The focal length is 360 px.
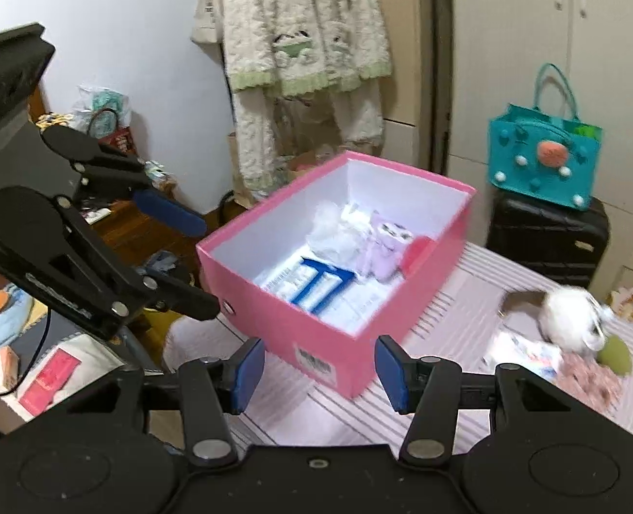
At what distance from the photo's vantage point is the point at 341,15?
3.180ft

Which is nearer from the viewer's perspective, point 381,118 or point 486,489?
point 486,489

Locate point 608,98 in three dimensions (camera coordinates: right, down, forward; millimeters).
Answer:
(799, -441, 677)

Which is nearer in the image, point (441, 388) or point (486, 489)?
point (486, 489)

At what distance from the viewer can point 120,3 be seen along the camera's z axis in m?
0.973

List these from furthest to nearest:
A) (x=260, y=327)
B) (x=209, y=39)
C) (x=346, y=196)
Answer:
(x=209, y=39) → (x=346, y=196) → (x=260, y=327)

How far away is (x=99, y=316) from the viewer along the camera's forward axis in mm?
135

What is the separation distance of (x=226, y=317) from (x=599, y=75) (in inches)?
42.14

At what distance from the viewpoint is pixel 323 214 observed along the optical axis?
0.500 metres

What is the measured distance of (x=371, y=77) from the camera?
1.069 m

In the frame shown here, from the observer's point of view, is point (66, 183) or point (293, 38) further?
point (293, 38)

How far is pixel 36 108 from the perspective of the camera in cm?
91.8

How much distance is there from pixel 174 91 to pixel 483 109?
119.3 cm

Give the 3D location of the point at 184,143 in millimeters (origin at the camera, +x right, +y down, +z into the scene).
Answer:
(-583, -503, 1481)

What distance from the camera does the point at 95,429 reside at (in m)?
0.055

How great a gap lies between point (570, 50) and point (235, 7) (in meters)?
0.910

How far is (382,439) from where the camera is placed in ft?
0.996

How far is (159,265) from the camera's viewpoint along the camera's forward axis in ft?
3.635

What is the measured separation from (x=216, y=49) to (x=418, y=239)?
1403 mm

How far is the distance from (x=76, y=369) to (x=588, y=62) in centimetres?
148.2

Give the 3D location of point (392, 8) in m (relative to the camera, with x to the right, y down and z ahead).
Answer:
(0.259, -0.850, 1.007)

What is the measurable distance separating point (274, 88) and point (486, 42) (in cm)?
63.7

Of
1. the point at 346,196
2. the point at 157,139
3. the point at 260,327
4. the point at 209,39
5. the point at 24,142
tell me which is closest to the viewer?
the point at 24,142
